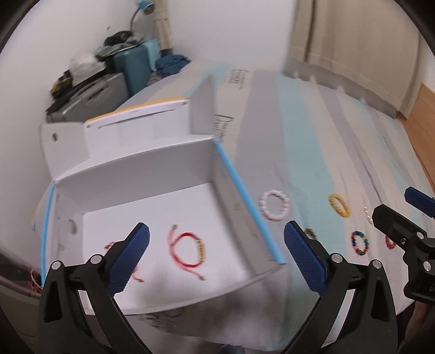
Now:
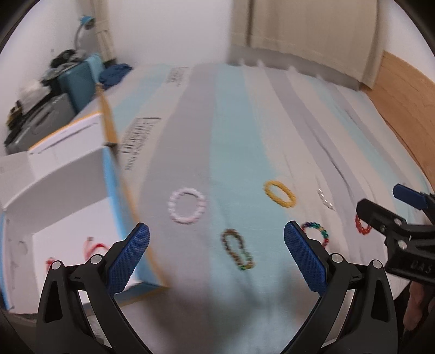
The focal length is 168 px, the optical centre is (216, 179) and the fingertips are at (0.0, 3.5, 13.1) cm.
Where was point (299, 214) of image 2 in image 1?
[351, 224]
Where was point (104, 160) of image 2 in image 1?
[223, 153]
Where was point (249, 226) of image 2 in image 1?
[320, 229]
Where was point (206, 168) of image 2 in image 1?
[286, 174]
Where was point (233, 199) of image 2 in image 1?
[309, 204]
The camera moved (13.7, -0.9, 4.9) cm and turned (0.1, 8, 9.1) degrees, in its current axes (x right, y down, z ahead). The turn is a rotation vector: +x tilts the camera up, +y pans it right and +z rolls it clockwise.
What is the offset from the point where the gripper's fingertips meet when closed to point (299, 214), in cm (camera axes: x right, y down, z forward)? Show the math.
Match in image 1: (351, 224)
Lens distortion: too large to triangulate
Estimated depth ≈ 29.7 cm
Right of the camera ≈ 16.5 cm
Down from the camera ≈ 7.0 cm
From the fingertips = (right, down, depth) − fingertips = (16.5, 7.0, 29.7) − (0.0, 3.5, 13.1) = (16.5, 3.5, 16.6) cm
Between the fingers? no
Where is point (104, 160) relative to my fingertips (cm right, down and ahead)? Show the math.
Match in image 1: (223, 153)
Lens distortion: too large to triangulate
Estimated depth ≈ 21.3 cm
Right of the camera ≈ -17.0 cm
Down from the camera ≈ -2.8 cm
From the fingertips = (right, down, depth) − fingertips = (-17.0, -2.8, 21.3) − (0.0, 3.5, 13.1) = (-17.0, -6.3, 8.2) cm
Between the fingers? no
